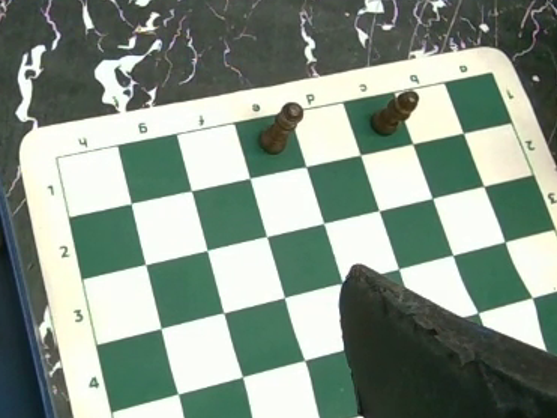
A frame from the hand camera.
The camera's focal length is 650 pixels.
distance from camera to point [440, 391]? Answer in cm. 10.3 cm.
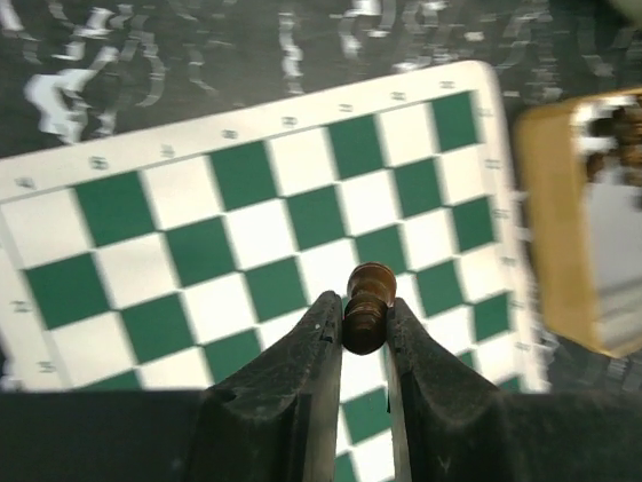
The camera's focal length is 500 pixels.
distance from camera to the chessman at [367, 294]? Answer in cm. 14.9 cm.
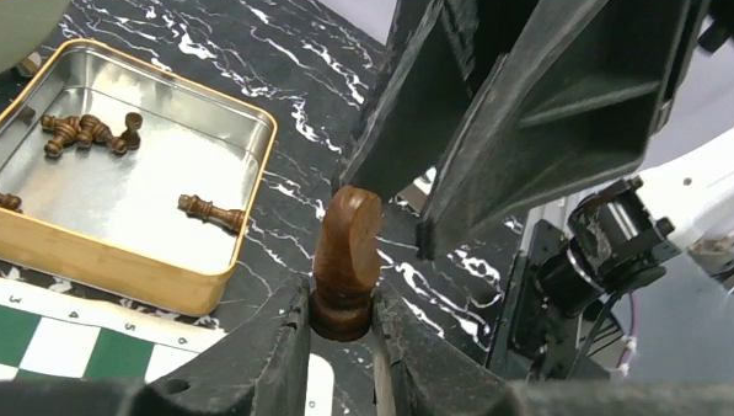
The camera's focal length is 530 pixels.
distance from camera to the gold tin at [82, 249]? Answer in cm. 33.1 cm.
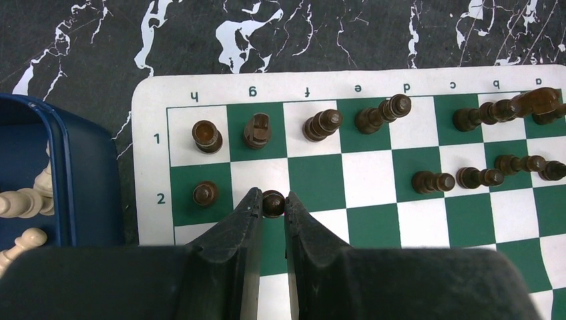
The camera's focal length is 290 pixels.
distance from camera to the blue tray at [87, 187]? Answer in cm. 13.6 cm.
